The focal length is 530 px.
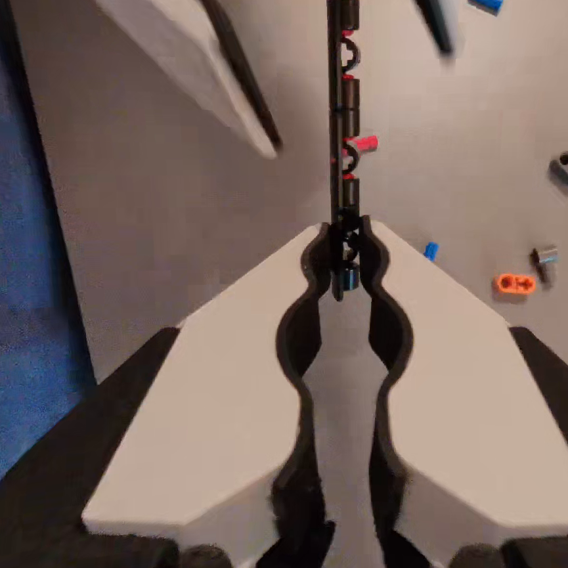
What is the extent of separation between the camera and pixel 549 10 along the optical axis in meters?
0.213

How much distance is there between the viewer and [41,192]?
0.234 metres

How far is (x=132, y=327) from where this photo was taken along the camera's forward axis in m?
0.231

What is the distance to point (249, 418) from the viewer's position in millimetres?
78

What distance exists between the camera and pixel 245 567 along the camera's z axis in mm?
73

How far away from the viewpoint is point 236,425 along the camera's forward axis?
0.254 feet

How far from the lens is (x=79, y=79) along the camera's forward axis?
236mm

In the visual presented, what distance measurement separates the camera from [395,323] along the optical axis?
9.7 cm
